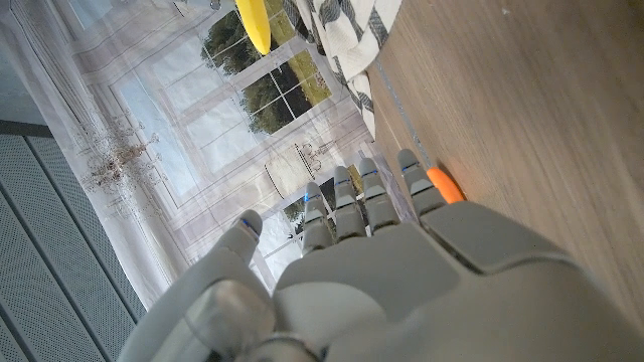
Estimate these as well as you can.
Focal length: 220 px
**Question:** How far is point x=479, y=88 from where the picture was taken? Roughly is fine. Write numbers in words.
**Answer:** nineteen centimetres

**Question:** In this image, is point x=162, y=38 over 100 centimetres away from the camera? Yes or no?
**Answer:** no

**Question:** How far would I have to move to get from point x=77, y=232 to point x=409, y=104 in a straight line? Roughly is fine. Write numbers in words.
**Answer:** one hundred seventy-three centimetres

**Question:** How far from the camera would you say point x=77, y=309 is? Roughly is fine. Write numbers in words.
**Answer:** one hundred nine centimetres

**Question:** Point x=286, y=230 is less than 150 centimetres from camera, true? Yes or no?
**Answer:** yes

